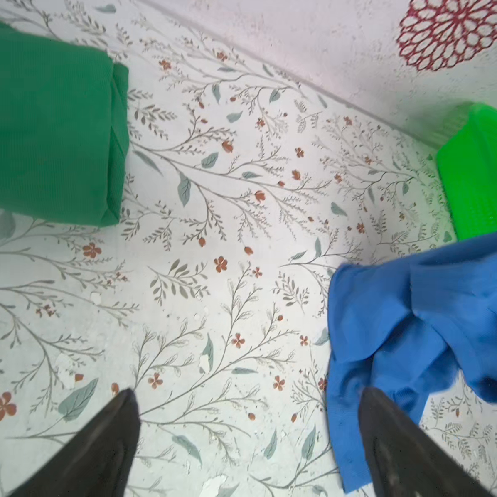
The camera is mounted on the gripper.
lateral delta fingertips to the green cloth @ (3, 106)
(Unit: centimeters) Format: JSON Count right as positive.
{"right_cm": -20.1}
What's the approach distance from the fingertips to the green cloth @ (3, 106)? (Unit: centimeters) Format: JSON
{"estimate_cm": 19.4}
